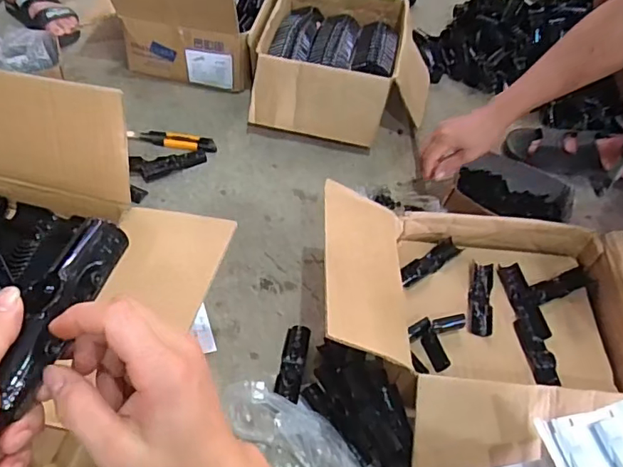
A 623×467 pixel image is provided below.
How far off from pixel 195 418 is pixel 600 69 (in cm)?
81.2

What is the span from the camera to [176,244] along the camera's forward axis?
564 millimetres

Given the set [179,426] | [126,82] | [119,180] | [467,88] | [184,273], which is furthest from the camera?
[467,88]

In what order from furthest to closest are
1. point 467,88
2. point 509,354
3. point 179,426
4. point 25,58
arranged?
point 467,88 > point 25,58 > point 509,354 > point 179,426

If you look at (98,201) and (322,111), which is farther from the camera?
(322,111)

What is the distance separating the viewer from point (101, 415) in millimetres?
262

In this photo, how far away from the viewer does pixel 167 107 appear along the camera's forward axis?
116.2cm

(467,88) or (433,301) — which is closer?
(433,301)

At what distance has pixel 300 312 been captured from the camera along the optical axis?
0.861 meters

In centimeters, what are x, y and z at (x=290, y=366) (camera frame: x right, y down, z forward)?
(-3.1, 19.7, 76.8)

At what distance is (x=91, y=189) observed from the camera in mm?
614

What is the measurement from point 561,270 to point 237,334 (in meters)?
0.542

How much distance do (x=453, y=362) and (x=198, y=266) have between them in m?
0.408

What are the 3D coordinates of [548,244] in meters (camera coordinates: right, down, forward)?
(0.386, 0.020, 0.900)

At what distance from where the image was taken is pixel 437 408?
66.0 centimetres

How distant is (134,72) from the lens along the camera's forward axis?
118.9cm

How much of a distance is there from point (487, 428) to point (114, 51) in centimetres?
107.7

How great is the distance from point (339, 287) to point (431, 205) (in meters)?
0.420

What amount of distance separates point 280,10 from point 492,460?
102.1 centimetres

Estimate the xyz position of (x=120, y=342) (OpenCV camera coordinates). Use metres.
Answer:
(-0.099, 0.056, 0.261)

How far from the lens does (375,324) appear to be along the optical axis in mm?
663

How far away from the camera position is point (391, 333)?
67.2 centimetres

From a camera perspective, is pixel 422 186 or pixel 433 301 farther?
pixel 422 186
